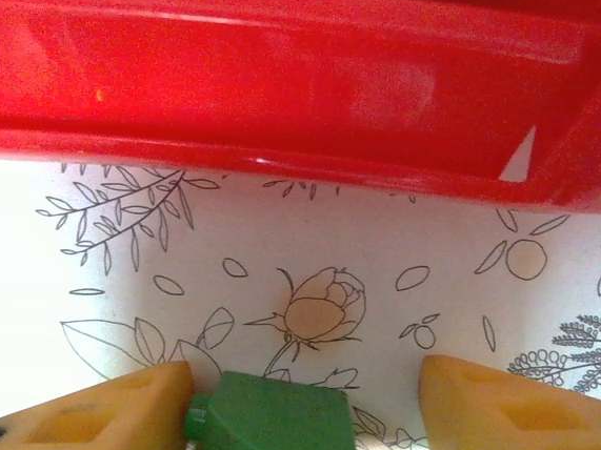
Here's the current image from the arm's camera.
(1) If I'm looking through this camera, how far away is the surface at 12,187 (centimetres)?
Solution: 9.2 cm from the camera.
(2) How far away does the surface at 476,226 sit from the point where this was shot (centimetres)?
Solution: The surface at 476,226 sits about 9.1 cm away.
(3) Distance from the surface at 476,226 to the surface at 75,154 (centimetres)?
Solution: They're about 7.9 cm apart.
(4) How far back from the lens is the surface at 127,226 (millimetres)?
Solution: Around 92 mm.
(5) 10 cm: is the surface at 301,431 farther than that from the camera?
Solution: No
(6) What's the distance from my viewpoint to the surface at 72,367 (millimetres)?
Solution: Maybe 95 mm.
